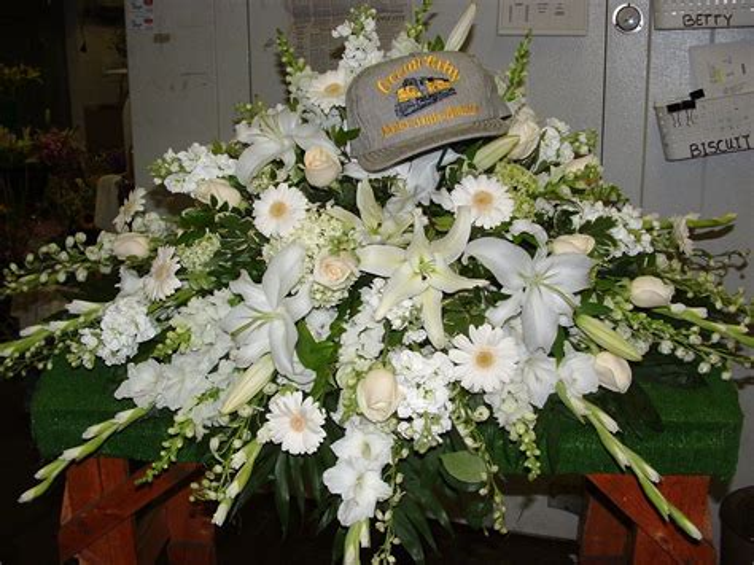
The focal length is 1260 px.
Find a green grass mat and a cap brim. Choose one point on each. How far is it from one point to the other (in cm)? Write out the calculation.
Green grass mat: at (562, 438), depth: about 150.9 cm
Cap brim: at (431, 142), depth: about 148.8 cm
Gap across the image: about 38.4 cm
Depth gap = 150.9 - 148.8 = 2.1 cm
Total distance = sqrt(gap across the image^2 + depth gap^2) = sqrt(38.4^2 + 2.1^2) = 38.5 cm
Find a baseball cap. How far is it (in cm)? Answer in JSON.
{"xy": [420, 105], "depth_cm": 149.7}
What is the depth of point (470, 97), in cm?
151.1
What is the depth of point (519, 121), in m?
1.62
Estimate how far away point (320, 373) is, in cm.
141.4
